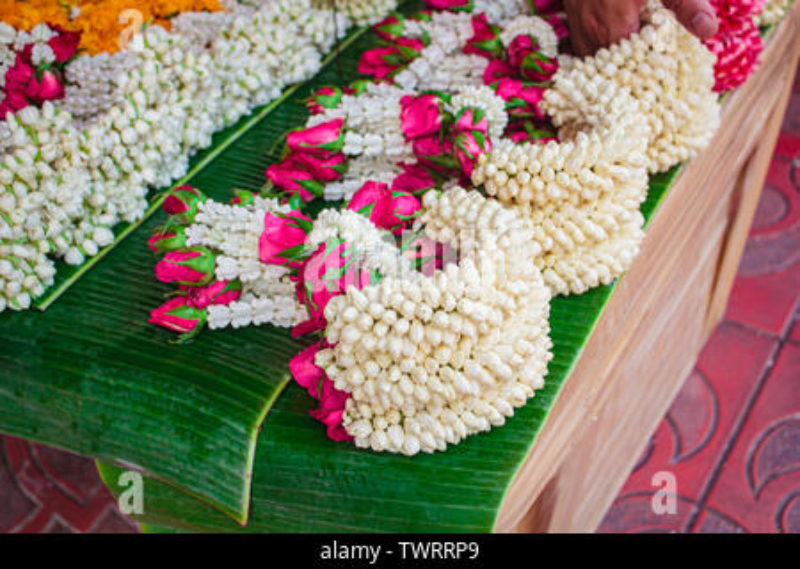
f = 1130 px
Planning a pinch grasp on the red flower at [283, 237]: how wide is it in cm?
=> 2.4cm
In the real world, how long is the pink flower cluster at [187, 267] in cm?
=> 7.7cm
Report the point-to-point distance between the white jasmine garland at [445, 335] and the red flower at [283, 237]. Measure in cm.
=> 10.7cm
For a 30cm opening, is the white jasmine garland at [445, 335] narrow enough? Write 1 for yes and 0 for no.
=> 1
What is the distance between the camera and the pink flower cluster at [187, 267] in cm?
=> 56.8cm
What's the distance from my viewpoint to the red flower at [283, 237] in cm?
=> 55.8cm
